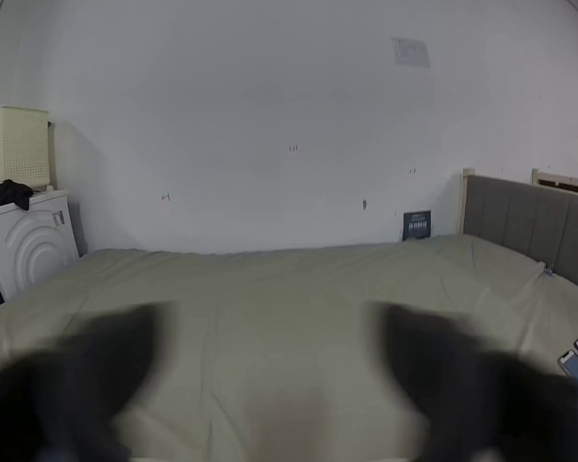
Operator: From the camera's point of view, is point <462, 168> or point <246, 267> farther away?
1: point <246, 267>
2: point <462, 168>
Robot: 2
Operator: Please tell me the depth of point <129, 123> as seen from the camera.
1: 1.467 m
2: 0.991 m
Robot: 2
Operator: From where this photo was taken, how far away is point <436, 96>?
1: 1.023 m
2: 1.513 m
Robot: 1
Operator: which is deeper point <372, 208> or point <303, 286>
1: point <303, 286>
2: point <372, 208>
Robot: 2
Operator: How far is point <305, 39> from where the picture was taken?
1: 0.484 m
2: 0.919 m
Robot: 2
